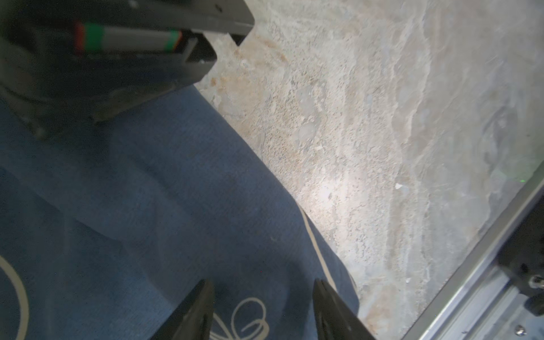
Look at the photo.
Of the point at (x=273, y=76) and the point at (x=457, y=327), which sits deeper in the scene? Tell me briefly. Looks like the point at (x=457, y=327).
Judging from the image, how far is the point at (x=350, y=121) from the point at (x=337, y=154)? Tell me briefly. Around 2.7 centimetres, point to point.
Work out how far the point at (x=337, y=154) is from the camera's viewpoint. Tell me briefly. 15.1 centimetres.
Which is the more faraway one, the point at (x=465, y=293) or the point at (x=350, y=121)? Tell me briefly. Looks like the point at (x=465, y=293).
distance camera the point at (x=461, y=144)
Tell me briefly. It's 16.8 centimetres away.
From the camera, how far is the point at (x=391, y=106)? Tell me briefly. Roughly 15.4 centimetres.
